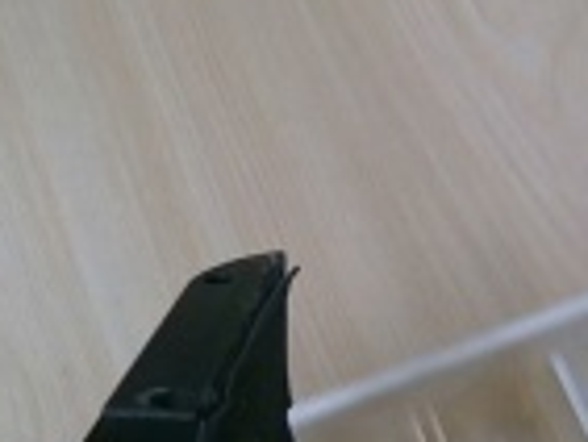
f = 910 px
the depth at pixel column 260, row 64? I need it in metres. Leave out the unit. 0.249
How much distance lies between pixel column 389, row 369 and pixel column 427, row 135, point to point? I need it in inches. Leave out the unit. 2.5
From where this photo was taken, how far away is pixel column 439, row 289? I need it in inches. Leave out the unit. 8.8
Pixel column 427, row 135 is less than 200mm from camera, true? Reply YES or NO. NO
